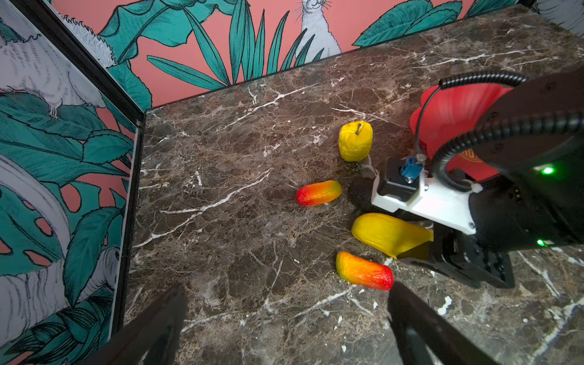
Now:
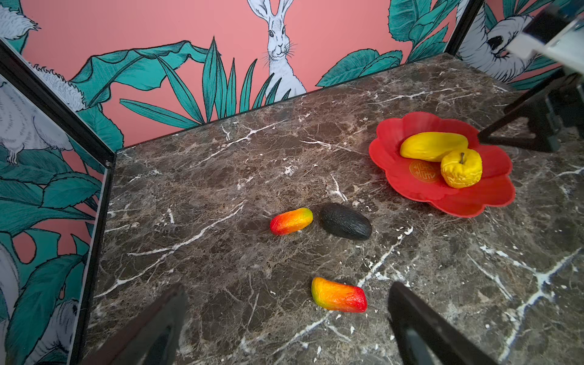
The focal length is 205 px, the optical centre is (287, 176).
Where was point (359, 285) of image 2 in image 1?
[385, 263]
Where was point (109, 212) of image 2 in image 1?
[142, 170]
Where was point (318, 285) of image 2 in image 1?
[343, 259]
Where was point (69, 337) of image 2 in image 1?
[114, 278]
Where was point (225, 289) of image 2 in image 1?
[251, 253]
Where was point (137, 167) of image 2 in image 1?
[166, 128]
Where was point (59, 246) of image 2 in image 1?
[100, 199]
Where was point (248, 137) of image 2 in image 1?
[276, 101]
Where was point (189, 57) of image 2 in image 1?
[216, 8]
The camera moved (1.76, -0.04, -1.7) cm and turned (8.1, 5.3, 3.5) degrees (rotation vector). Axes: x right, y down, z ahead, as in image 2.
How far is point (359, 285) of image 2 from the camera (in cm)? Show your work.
Match in image 1: (385, 263)
Lens distortion: small, but non-square pixels can throw off triangulation
Depth by eye ≈ 33.0 cm
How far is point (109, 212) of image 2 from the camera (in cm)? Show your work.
Match in image 1: (142, 170)
Lens distortion: small
Corrected for the turn = (142, 170) rotated by (-8.1, -5.3, -3.5) degrees = (111, 210)
Shift in x = 111 - 109 = 2 px, too small to triangulate
Depth by eye ≈ 43.9 cm
